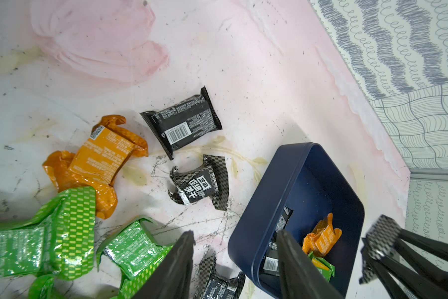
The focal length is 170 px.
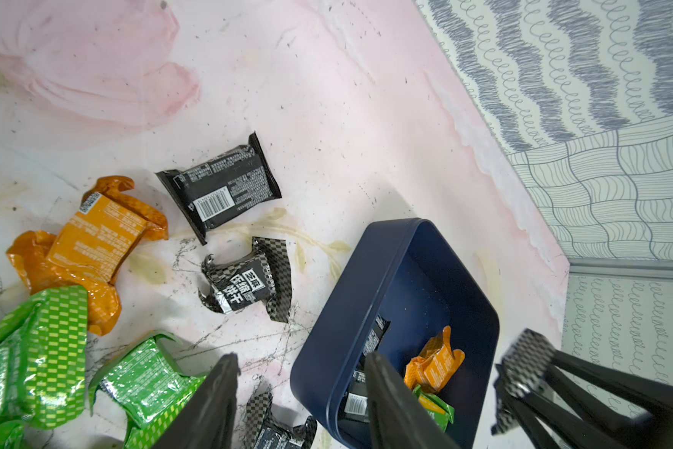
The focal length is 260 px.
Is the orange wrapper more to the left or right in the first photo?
Left.
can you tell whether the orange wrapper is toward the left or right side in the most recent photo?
Left.
